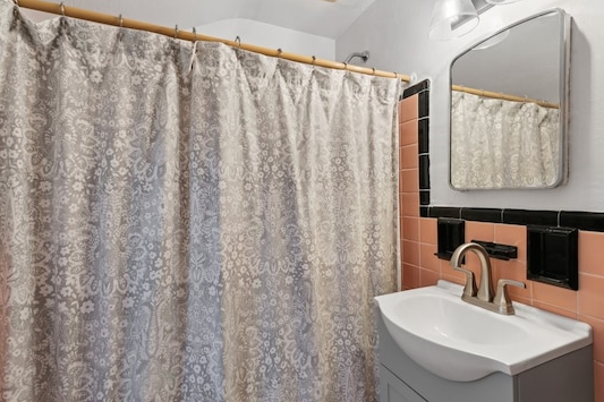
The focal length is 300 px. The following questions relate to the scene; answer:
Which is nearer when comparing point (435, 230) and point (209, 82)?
point (209, 82)

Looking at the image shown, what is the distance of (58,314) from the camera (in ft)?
3.25

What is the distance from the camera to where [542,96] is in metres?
0.94

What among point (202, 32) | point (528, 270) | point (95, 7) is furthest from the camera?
point (202, 32)

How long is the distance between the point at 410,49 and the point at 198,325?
1.57 meters

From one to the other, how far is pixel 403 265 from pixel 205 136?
1.14m

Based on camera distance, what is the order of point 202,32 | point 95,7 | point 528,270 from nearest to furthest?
1. point 528,270
2. point 95,7
3. point 202,32

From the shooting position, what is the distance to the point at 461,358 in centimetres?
78

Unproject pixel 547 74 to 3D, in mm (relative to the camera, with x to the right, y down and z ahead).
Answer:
(758, -392, 919)

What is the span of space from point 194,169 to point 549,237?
3.96 feet

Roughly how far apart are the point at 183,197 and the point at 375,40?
1389 mm

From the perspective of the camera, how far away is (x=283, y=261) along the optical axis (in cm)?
128

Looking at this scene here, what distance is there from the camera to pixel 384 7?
1.63m

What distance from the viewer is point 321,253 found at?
1358mm

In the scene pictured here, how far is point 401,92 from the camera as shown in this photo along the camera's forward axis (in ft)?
5.07

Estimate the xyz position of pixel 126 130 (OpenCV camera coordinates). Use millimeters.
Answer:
(-626, -251, 1068)

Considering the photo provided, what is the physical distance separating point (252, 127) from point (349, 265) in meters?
0.75

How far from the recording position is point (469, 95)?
1188mm

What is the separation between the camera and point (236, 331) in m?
1.19

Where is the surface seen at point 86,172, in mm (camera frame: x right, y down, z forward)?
(-736, -97, 1027)

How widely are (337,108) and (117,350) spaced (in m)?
1.29

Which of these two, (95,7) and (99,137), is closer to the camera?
(99,137)

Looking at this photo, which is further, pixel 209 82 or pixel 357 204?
pixel 357 204
